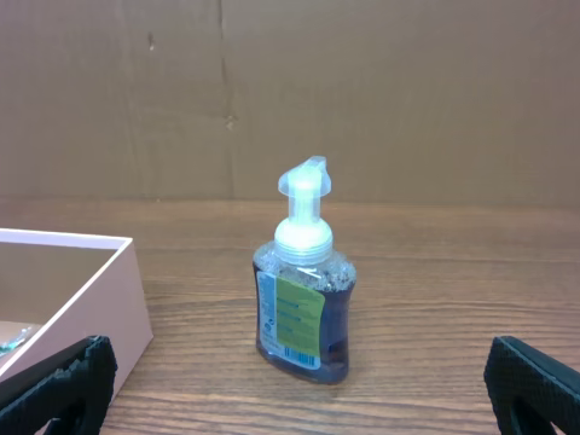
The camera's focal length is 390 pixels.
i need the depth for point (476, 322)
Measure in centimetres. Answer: Its depth is about 37.6 centimetres.
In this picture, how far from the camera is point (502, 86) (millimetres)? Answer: That's 546 millimetres.
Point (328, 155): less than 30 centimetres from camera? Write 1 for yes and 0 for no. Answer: 0
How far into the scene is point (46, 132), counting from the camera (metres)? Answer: Around 0.601 metres.
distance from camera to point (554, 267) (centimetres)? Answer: Point (554, 267) sits about 46.1 centimetres away.
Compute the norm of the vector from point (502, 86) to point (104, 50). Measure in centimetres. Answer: Approximately 56.0 centimetres.
